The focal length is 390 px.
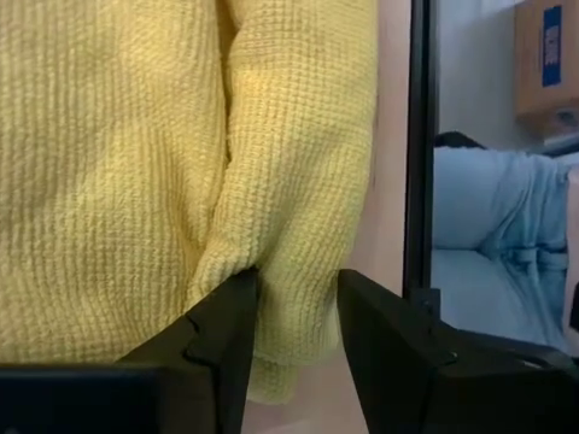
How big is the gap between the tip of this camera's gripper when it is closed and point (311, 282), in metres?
0.008

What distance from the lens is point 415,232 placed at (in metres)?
0.174

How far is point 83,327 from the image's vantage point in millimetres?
87

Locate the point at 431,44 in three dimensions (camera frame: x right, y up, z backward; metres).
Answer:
(0.065, 0.080, -0.185)

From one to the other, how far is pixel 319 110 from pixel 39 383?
0.086 m

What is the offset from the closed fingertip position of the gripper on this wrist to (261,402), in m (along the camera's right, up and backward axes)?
(-0.012, -0.033, 0.000)

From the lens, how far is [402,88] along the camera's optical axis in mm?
170

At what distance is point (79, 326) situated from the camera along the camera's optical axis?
8.7 centimetres

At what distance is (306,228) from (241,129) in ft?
0.100

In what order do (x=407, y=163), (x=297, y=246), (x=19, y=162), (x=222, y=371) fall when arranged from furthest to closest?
(x=407, y=163) → (x=297, y=246) → (x=19, y=162) → (x=222, y=371)

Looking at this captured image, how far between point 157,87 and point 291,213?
0.158 ft

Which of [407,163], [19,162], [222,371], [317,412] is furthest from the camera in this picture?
[407,163]

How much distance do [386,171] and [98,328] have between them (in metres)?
0.120

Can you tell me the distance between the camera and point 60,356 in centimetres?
8.5

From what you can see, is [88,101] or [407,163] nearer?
[88,101]

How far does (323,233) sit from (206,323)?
43 millimetres

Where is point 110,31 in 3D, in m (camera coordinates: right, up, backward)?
(-0.044, 0.046, -0.094)

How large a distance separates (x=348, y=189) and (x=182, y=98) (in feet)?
0.164

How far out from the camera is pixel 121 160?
9.4 centimetres

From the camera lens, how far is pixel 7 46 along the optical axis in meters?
0.080

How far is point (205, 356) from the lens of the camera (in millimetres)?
60

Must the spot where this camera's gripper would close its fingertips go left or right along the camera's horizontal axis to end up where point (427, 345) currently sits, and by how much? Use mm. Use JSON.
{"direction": "right", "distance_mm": 19}

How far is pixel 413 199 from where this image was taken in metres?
0.174

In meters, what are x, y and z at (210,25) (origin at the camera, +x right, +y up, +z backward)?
(-0.022, 0.052, -0.106)

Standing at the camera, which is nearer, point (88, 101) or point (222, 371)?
point (222, 371)

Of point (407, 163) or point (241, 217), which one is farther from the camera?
point (407, 163)

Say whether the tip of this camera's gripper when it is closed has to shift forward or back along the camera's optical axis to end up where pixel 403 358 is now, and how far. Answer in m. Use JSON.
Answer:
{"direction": "back", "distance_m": 0.041}
